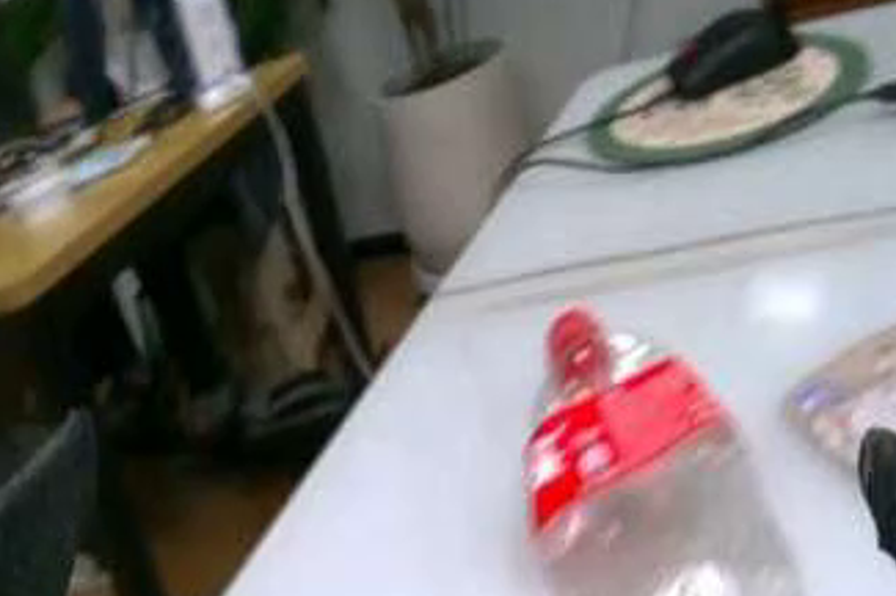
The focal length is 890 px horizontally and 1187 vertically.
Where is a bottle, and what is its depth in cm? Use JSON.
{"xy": [674, 580], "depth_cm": 32.1}
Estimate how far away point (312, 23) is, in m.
2.990
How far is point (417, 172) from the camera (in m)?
2.448
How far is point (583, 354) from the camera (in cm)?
44.5
